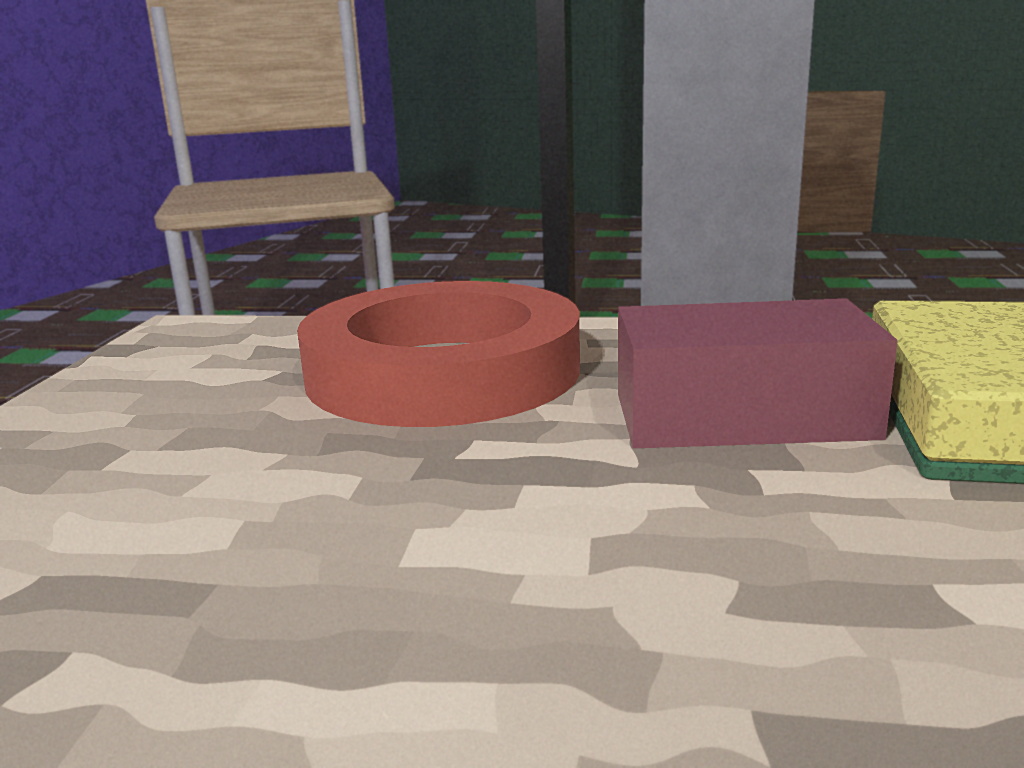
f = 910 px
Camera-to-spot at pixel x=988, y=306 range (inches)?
About 13.5 in.

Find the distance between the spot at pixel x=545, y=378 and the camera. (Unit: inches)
About 13.5 in.

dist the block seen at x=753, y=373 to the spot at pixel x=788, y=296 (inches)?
About 52.0 in.

